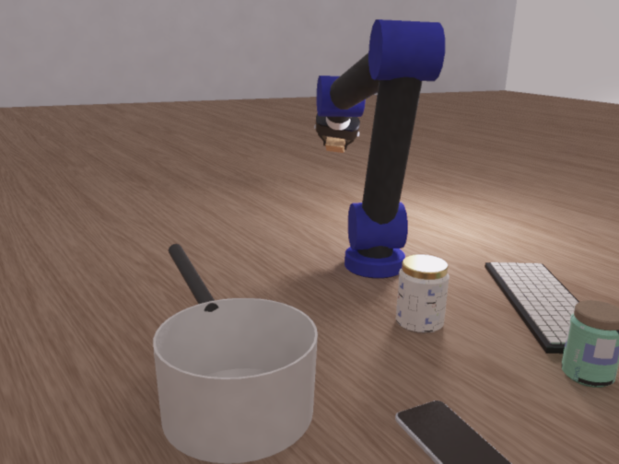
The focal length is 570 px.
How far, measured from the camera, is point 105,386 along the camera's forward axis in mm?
801

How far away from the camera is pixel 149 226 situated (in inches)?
57.00

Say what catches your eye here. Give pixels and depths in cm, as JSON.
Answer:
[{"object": "jar", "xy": [594, 343], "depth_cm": 77.9}, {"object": "pot", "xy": [234, 351], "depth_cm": 82.7}, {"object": "keyboard", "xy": [537, 301], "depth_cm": 103.4}]

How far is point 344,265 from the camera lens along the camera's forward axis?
3.972 feet

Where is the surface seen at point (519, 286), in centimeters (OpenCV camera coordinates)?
(41.3, 10.8, 109.5)

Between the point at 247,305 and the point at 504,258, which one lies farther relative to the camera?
the point at 504,258

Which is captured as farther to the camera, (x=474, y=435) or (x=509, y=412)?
(x=509, y=412)

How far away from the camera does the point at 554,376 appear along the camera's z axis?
83.2cm

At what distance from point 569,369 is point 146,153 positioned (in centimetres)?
186.3

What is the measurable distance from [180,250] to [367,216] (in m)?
0.403

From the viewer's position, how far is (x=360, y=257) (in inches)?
46.43

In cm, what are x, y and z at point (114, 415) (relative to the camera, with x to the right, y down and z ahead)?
(-24.8, 23.5, 74.0)

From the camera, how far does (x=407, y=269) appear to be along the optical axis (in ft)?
3.044

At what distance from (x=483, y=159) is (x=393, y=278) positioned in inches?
54.13

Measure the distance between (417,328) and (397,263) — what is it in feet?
0.798

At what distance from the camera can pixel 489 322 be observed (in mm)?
989

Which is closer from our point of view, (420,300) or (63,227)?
(420,300)

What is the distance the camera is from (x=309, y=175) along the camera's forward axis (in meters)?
2.005
